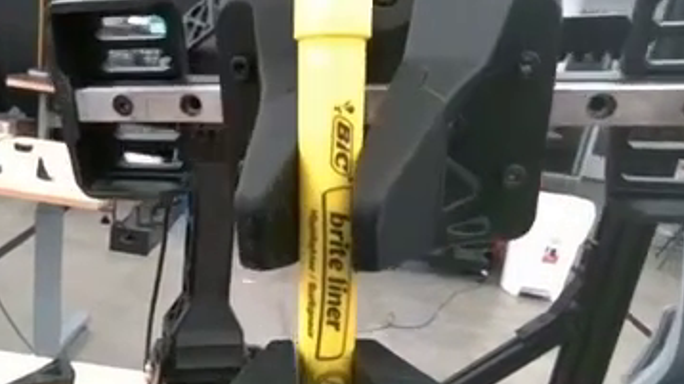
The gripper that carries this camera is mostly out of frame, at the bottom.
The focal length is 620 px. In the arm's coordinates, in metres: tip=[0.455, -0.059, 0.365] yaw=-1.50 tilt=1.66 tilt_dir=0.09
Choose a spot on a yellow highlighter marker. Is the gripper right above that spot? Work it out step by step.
Yellow highlighter marker: at (325, 203)
Where the gripper would land: (327, 373)
Error right in the picture ~ -0.007 m
Error up in the picture ~ -0.013 m (as if seen from straight overhead; perspective puts the point's pixel above the landing spot)
Picture right, in the arm's axes = (cos(yaw), sin(yaw)) = (cos(-1.50), sin(-1.50)) = (0.071, -0.997)
Picture up, in the arm's axes = (-sin(yaw), cos(yaw)) = (0.997, 0.071)
Move = error right * picture right + error up * picture up = -0.007 * (0.071, -0.997) + (-0.013) * (0.997, 0.071) = (-0.013, 0.006) m
Goal = tip + move = (0.455, -0.059) + (-0.013, 0.006) = (0.442, -0.053) m
Distance to move = sqrt((-0.013)**2 + 0.006**2) = 0.014 m
Lined up (within 0.02 m)? 0.014 < 0.02, so yes
